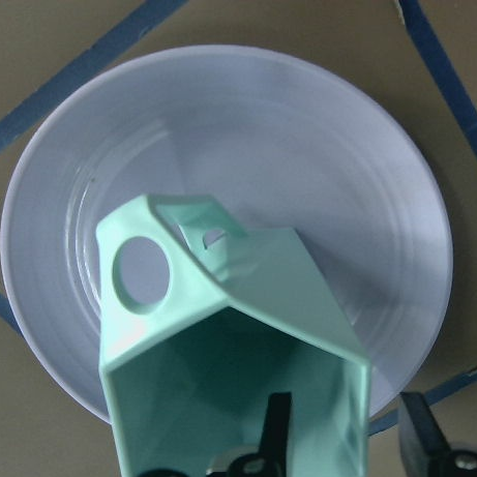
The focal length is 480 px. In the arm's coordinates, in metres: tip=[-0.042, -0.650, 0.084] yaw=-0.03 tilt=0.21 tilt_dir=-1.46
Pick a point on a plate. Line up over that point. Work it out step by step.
Plate: at (256, 128)
Going straight down, the gripper lands at: (345, 422)
Error right in the picture ≈ -0.031 m
Error up in the picture ≈ 0.090 m
Picture right, in the arm's axes = (cos(yaw), sin(yaw)) = (cos(-0.03), sin(-0.03)) = (1.000, -0.030)
Picture up, in the arm's axes = (-sin(yaw), cos(yaw)) = (0.030, 1.000)
Move = error right · picture right + error up · picture up = -0.031 · (1.000, -0.030) + 0.090 · (0.030, 1.000) = (-0.028, 0.091) m
Goal = tip + move = (-0.042, -0.650) + (-0.028, 0.091) = (-0.070, -0.559) m
Length of the move = √((-0.028)² + 0.091²) = 0.095 m
Lined up already (within 0.02 m)? 0.095 ≥ 0.02, so no
